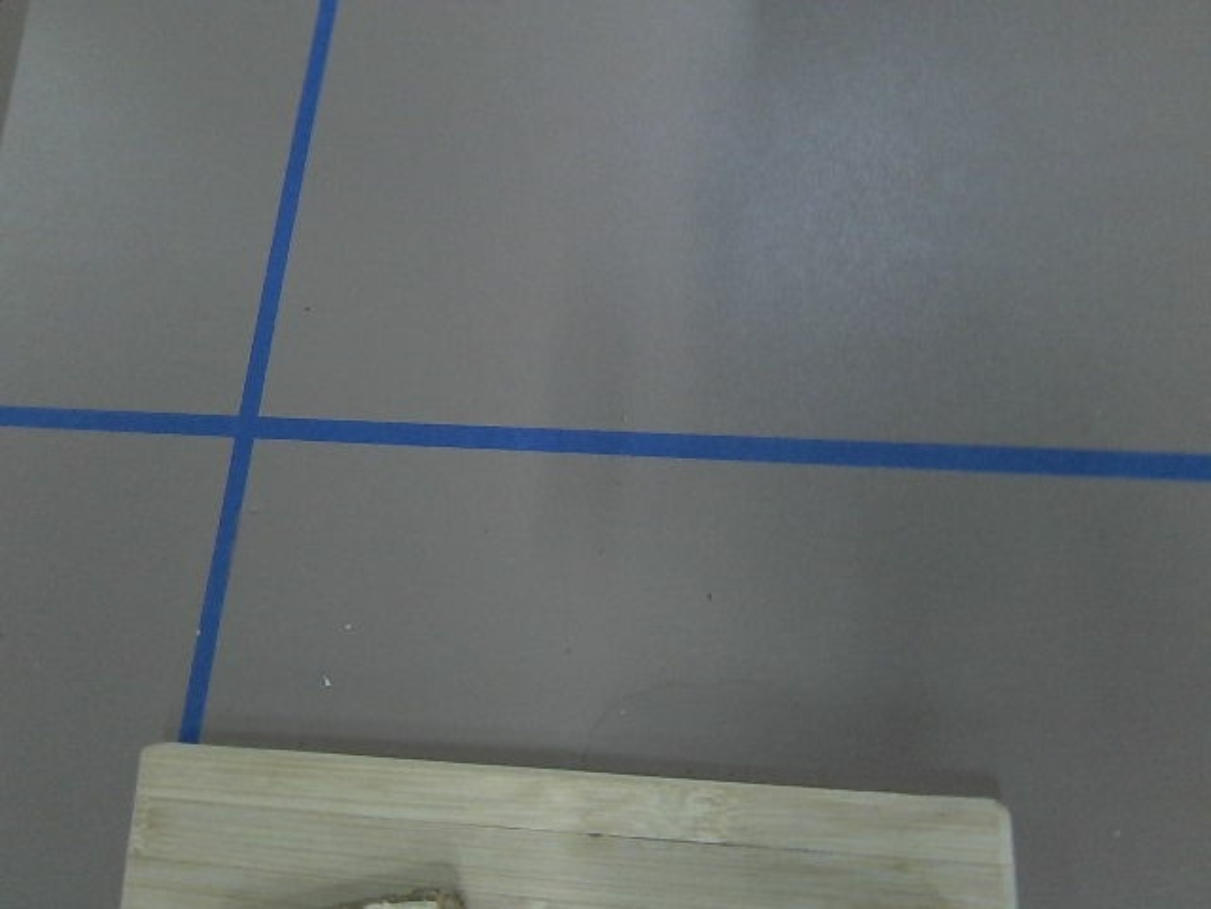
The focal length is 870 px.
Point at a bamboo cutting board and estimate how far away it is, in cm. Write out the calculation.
Location: (237, 828)
Edges: (133, 826), (1009, 826)
Size in the image = 1009 - 133 = 876 px
Real size: about 31.1 cm
Depth = focal length * real size / size in the image = 870 * 31.1 / 876 = 30.9 cm
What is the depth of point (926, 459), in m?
0.314
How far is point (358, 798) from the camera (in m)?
0.314
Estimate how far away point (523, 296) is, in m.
0.367
